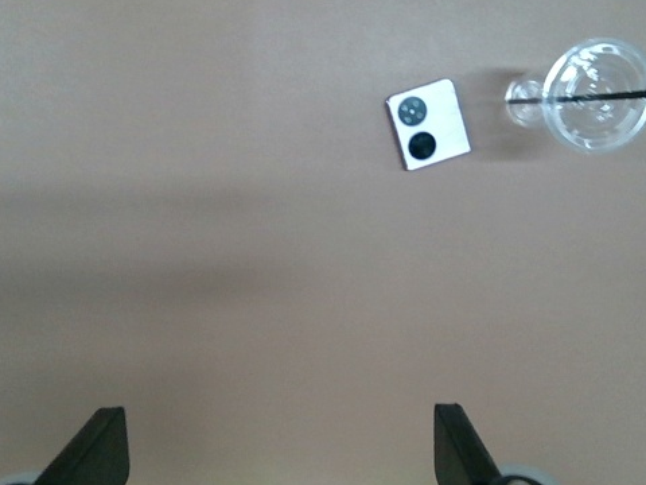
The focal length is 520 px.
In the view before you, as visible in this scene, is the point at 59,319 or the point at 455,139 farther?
the point at 59,319

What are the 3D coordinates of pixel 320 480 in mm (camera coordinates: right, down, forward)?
(-3, 314, 697)

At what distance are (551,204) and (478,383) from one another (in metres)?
0.24

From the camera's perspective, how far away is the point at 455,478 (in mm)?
128

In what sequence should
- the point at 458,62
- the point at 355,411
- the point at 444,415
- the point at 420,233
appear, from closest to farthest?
the point at 444,415 → the point at 458,62 → the point at 420,233 → the point at 355,411

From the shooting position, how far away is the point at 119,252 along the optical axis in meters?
0.61

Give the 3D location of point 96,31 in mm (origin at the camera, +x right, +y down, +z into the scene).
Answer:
(-247, -229, 552)

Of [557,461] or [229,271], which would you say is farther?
[557,461]

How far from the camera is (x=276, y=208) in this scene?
606 millimetres

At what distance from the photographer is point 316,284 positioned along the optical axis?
2.066 feet

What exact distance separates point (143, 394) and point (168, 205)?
24.6 centimetres

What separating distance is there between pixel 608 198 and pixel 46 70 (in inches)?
25.94

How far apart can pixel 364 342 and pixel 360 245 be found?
0.407 ft

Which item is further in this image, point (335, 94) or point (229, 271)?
point (229, 271)

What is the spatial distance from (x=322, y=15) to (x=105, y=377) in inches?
19.94

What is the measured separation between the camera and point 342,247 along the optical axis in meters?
0.62

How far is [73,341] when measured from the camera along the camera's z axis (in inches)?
25.21

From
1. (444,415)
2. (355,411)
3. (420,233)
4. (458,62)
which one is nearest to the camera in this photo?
(444,415)

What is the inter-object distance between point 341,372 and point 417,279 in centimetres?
15.2

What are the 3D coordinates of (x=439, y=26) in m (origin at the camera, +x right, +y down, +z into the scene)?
(0.127, -0.236, 0.561)

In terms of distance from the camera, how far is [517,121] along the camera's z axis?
0.59 metres

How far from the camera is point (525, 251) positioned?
2.053 ft

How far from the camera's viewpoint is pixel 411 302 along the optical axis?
0.64m
